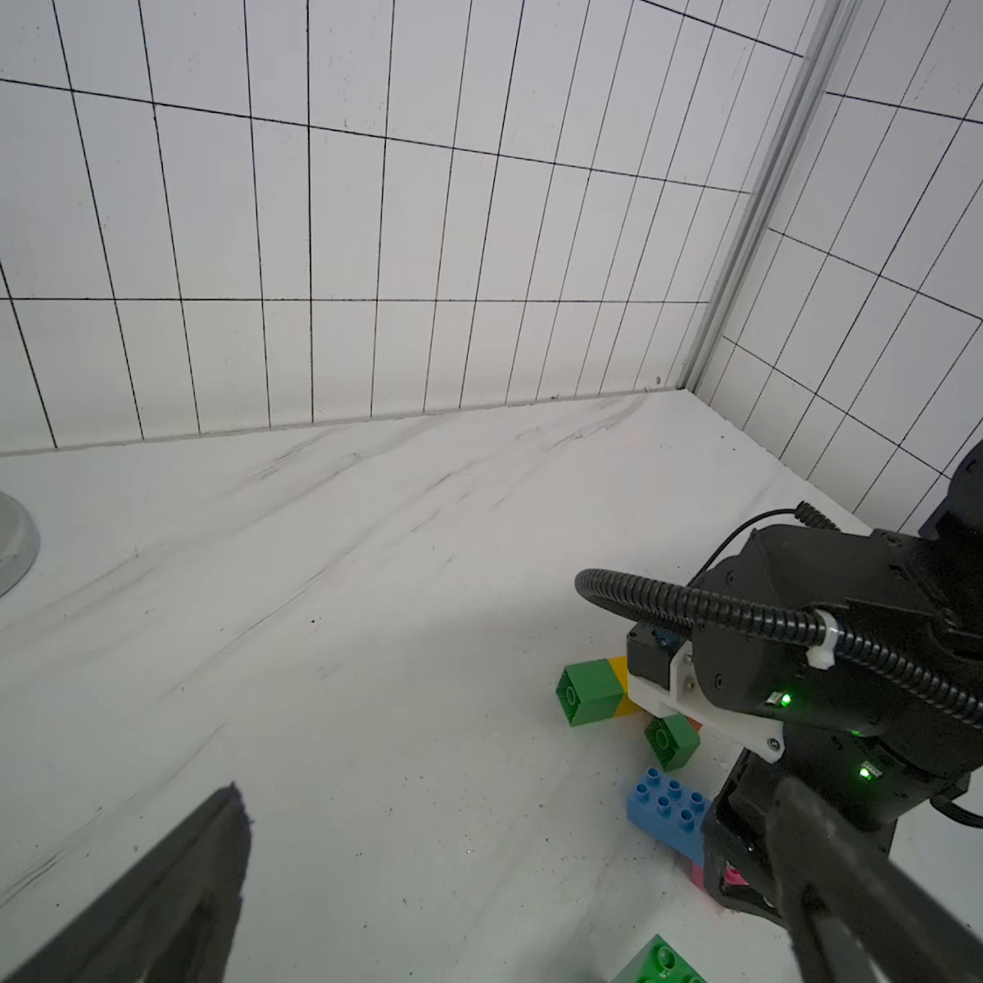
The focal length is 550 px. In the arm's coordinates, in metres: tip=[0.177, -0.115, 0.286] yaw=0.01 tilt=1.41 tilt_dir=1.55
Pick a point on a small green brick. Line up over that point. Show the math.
Small green brick: at (586, 687)
Going straight down, the gripper lands: below the image
Error right in the image ≈ 0.129 m
Error up in the image ≈ 0.208 m
Image right, in the arm's axes = (cos(yaw), sin(yaw)) = (cos(0.01), sin(0.01)) = (1.000, 0.010)
Image up, in the arm's axes = (-sin(yaw), cos(yaw)) = (-0.010, 1.000)
Move = error right × image right + error up × image up = 0.129 × (1.000, 0.010) + 0.208 × (-0.010, 1.000) = (0.127, 0.209) m
Goal = tip + move = (0.177, -0.115) + (0.127, 0.209) = (0.304, 0.094) m
Length of the move = √(0.127² + 0.209²) = 0.245 m
Lined up to begin with (within 0.02 m)? 0.245 ≥ 0.02, so no
